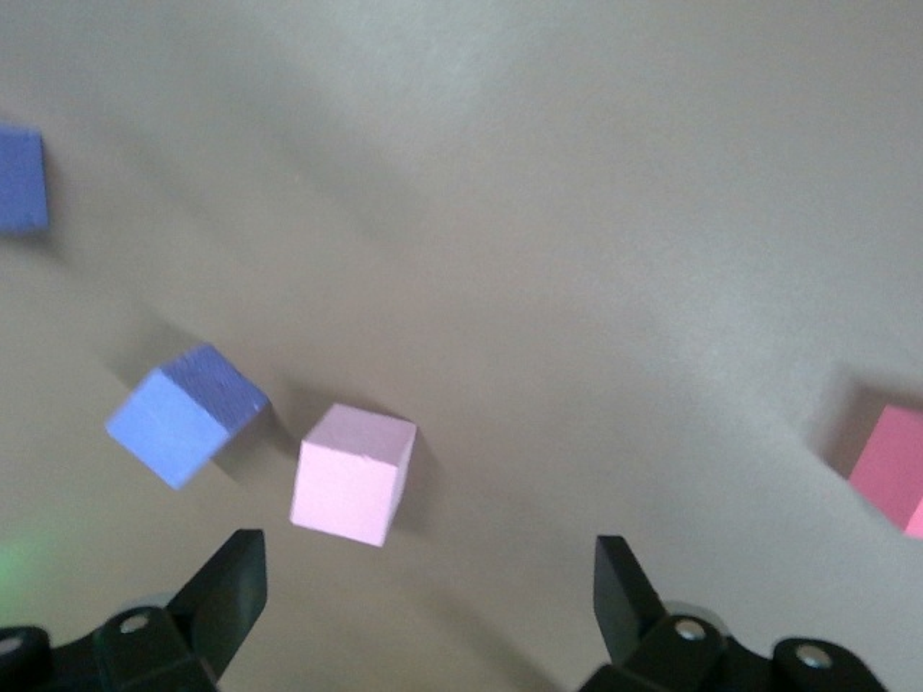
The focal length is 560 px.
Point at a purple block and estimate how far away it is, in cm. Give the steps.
Location: (23, 205)
Endpoints: (23, 129), (23, 232)
Size in the image = 232 - 129 = 103 px
Physical size: about 6.4 cm
Distance from the camera = focal length * physical size / size in the image = 560 * 6.4 / 103 = 34.8 cm
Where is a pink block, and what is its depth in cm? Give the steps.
Location: (354, 460)
Endpoints: (335, 533), (366, 412)
Size in the image = sqrt((366 - 335)^2 + (533 - 412)^2) = 125 px
Physical size: about 8.1 cm
Distance from the camera = focal length * physical size / size in the image = 560 * 8.1 / 125 = 36.3 cm
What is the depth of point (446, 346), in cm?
37.5
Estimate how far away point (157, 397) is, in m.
0.340
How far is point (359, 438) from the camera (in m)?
0.354
